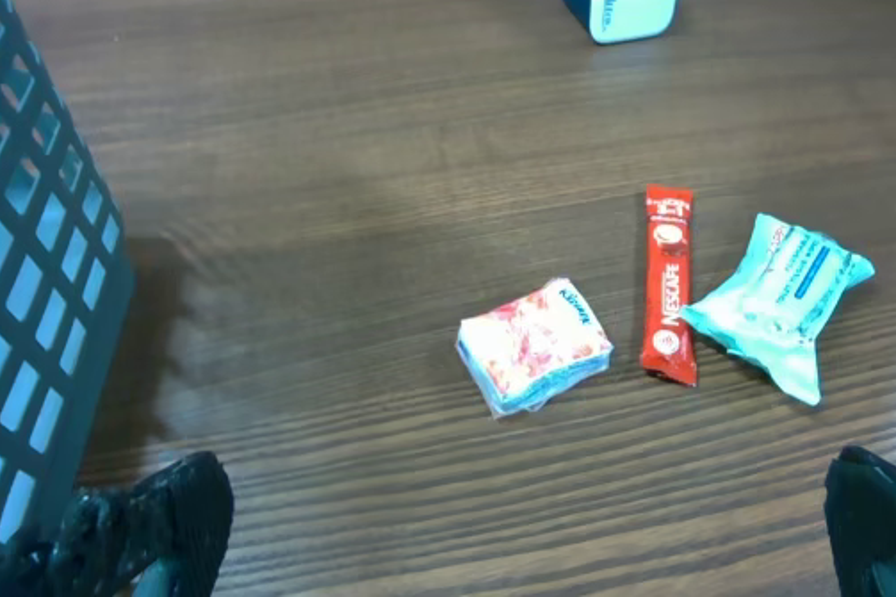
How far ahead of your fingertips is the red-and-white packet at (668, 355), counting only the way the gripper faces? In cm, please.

approx. 20.0 centimetres

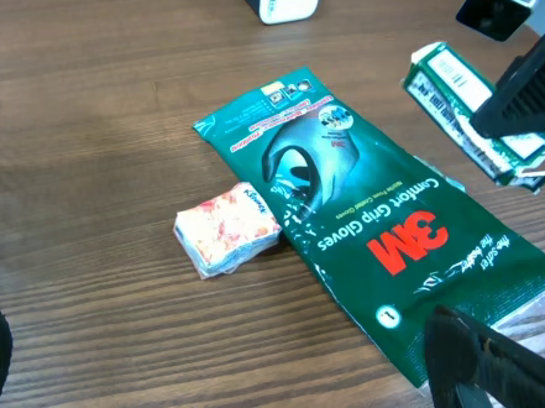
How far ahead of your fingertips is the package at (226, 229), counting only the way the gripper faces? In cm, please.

approx. 19.0 centimetres

